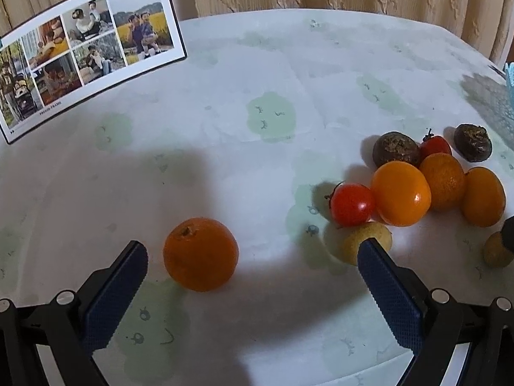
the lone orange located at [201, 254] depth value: 12 cm
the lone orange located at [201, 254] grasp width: 4 cm
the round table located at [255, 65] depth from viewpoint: 30 cm
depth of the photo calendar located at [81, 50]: 26 cm
